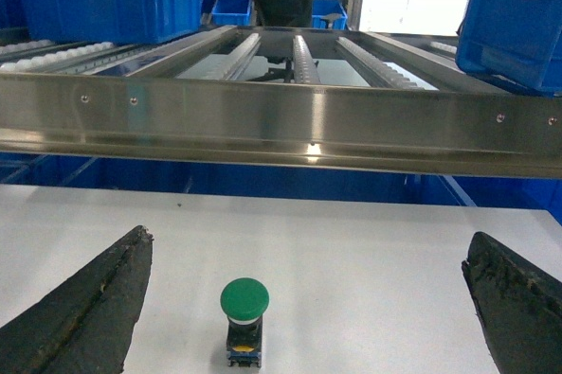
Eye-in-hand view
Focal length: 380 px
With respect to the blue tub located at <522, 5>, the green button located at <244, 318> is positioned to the left in the frame.
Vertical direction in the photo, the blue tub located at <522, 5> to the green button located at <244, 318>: down.
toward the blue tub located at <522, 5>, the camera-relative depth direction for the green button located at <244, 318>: farther
